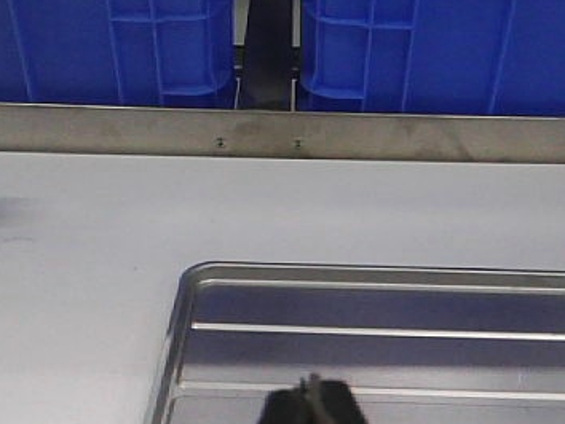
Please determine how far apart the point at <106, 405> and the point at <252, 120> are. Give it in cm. 26.9 cm
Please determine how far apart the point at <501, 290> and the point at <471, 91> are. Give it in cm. 18.4 cm
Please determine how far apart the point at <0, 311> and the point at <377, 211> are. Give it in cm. 23.8 cm
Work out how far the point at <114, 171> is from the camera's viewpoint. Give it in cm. 55.8 cm
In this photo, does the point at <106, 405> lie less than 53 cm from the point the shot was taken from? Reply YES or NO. YES
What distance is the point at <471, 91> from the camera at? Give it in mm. 563 mm
